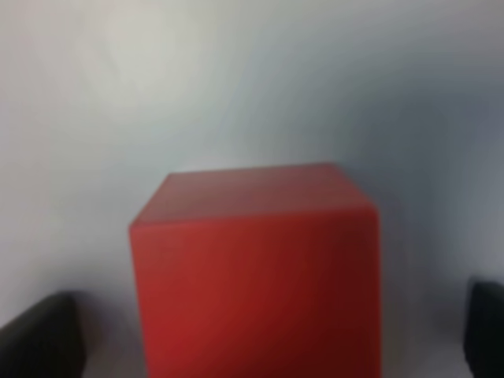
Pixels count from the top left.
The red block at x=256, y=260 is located 4.3 cm from the end effector's fingertips.
